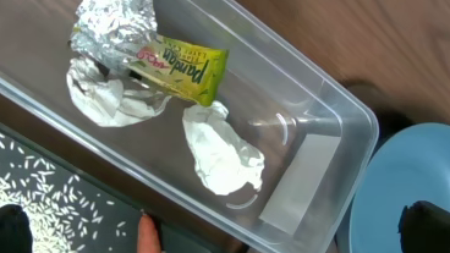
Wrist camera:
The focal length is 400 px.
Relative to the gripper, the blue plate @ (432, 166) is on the right.
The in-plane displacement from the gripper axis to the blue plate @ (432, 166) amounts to 24.2 cm right and 20.1 cm down.
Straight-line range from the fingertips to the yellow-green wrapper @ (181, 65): 23.4 cm.
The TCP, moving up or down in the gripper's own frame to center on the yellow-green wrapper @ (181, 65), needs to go 5.6 cm down.
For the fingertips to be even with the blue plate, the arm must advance 28.0 cm.
